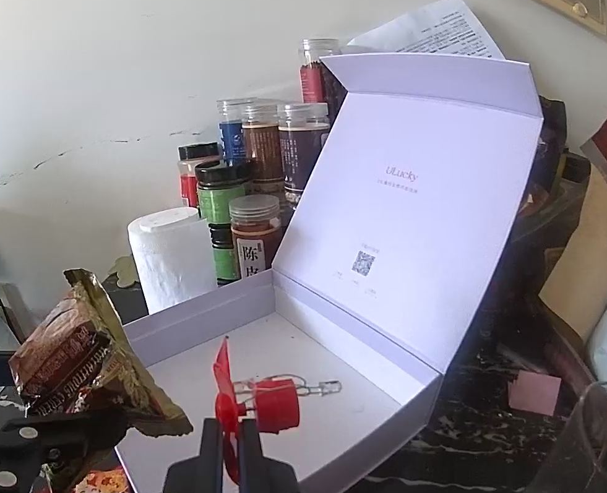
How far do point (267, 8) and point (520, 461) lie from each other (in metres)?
0.615

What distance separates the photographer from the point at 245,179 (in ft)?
1.548

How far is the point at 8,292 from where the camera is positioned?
74.9 centimetres

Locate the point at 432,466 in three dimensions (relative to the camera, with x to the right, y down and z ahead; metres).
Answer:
(0.108, 0.159, 0.247)

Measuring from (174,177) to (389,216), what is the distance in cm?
40.4

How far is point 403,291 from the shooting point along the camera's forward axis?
305mm

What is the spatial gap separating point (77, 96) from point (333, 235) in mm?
532

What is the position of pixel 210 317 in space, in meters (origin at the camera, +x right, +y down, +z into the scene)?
(-0.095, 0.072, 0.377)

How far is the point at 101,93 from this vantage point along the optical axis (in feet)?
1.827

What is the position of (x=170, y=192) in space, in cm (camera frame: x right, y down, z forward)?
(-22.0, -9.7, 61.5)

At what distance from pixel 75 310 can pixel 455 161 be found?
0.300 meters

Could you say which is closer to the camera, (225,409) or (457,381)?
(225,409)

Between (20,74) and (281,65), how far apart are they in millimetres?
507

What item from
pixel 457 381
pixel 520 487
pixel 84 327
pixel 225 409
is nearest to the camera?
pixel 225 409

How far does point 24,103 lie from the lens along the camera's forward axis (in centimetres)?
56.6

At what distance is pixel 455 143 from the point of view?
12.17 inches

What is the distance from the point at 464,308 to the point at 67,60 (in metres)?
0.703

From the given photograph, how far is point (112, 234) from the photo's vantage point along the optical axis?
65.8 cm

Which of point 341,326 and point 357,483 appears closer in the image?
point 357,483

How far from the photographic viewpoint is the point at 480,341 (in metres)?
0.379

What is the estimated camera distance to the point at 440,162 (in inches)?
12.38

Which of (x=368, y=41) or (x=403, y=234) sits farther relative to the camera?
(x=368, y=41)

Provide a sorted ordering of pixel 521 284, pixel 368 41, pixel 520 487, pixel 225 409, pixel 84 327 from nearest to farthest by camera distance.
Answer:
pixel 225 409 < pixel 84 327 < pixel 520 487 < pixel 521 284 < pixel 368 41
